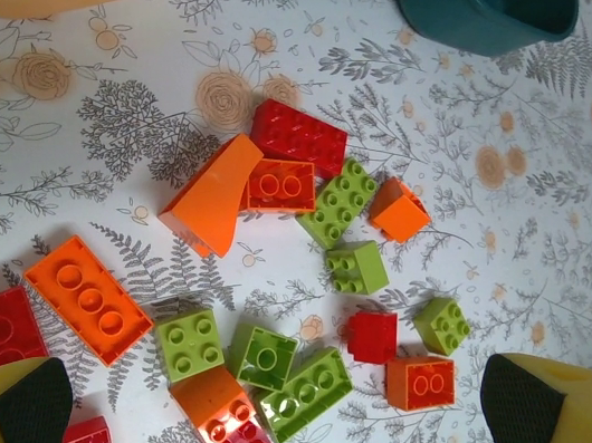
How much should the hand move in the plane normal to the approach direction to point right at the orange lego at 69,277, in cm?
The in-plane displacement from the gripper axis to the orange lego at 69,277 amounts to 10.3 centimetres to the left and 5.2 centimetres down.
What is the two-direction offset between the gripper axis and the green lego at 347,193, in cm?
To center the green lego at 347,193 on the tool axis, the gripper moves 5.5 centimetres to the right and 4.7 centimetres down.
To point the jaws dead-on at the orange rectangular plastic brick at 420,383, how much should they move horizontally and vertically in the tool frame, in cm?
It's 10.7 centimetres to the right and 16.9 centimetres down in the gripper's frame.
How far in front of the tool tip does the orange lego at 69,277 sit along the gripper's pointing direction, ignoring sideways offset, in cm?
Roughly 11.6 centimetres ahead of the tips.
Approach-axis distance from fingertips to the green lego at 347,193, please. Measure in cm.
Around 21.4 centimetres forward.
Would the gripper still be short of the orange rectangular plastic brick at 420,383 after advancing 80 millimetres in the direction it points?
yes
